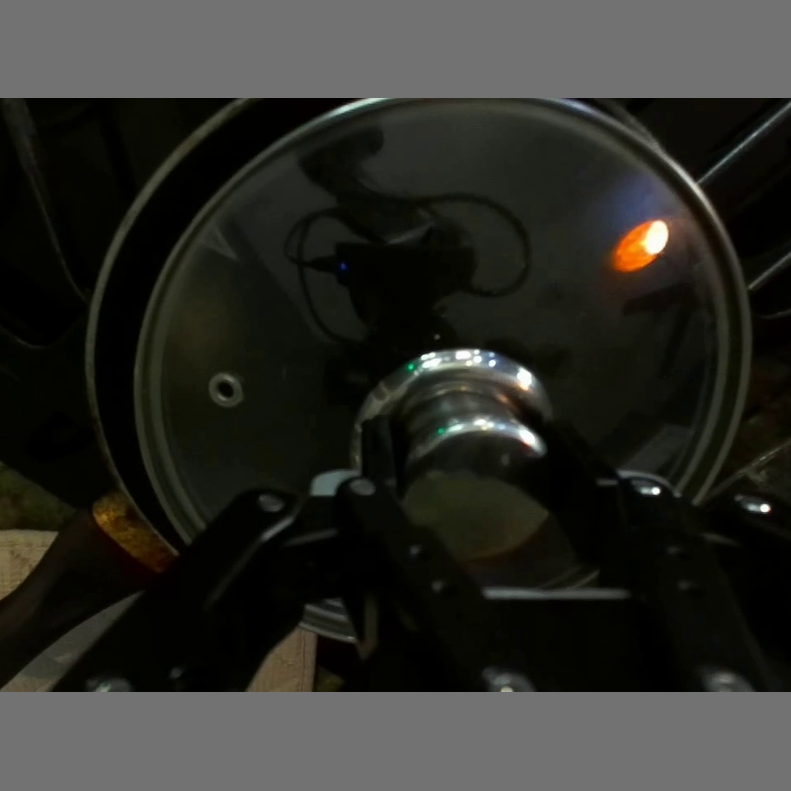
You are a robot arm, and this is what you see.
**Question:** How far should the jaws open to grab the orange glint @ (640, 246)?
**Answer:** 1.2 cm

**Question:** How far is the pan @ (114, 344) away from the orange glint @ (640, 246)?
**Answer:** 15.8 cm

